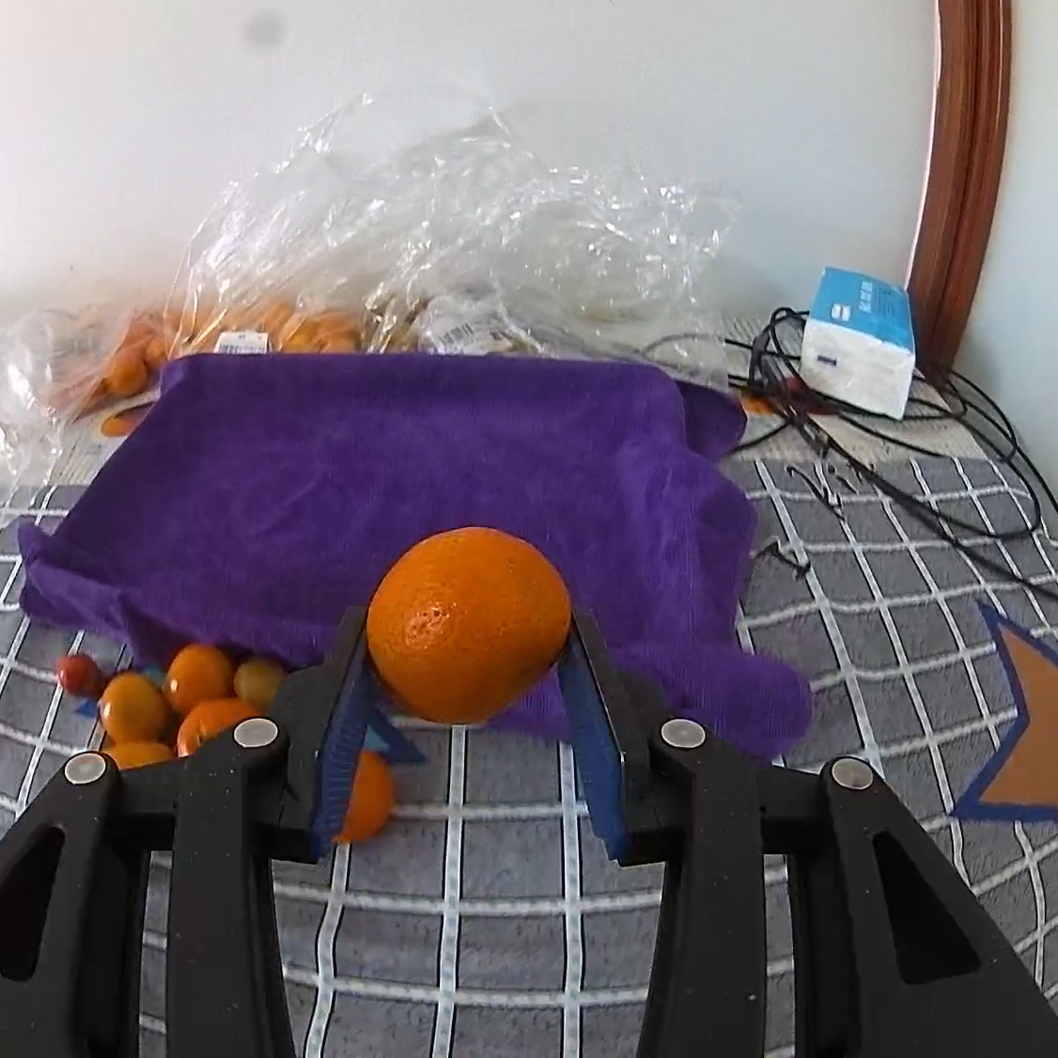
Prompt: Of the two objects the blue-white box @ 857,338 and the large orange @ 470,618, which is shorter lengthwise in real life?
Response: large orange

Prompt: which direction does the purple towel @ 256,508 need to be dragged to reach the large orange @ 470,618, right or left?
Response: right

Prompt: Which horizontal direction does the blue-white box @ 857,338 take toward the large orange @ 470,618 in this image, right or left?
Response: left

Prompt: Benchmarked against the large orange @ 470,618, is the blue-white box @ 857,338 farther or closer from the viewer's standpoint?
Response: farther

